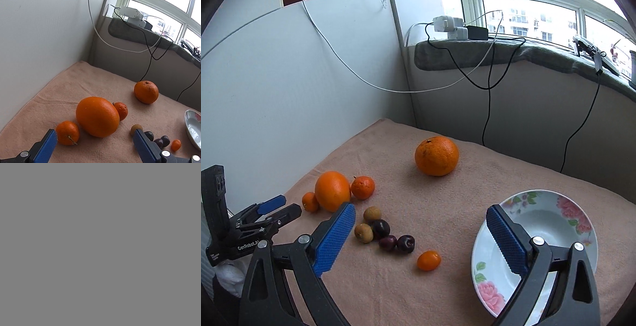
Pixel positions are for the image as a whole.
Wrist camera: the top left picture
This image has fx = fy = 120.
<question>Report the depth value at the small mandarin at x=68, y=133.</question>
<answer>Looks like 14.6 centimetres.</answer>
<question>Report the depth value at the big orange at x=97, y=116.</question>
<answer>Looks like 16.6 centimetres.</answer>
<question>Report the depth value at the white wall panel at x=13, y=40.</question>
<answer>Looks like 11.4 centimetres.</answer>
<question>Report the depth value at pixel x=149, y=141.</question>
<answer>Looks like 8.2 centimetres.</answer>
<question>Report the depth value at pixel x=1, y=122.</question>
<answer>Looks like 12.2 centimetres.</answer>
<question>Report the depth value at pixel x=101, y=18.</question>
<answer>Looks like 46.4 centimetres.</answer>
